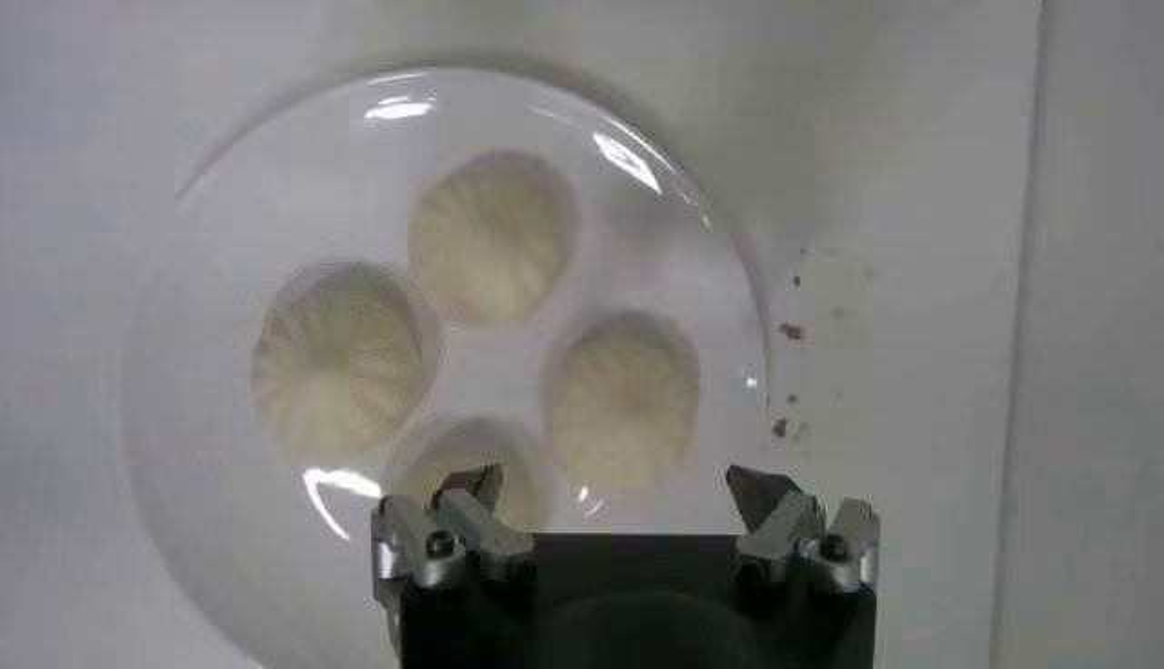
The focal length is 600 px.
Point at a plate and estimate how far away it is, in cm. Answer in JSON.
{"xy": [219, 200], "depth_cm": 27.6}
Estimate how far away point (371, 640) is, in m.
0.304
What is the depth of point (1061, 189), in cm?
35.9
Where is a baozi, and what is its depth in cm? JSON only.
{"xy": [493, 237], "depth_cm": 30.9}
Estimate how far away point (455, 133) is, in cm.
29.8
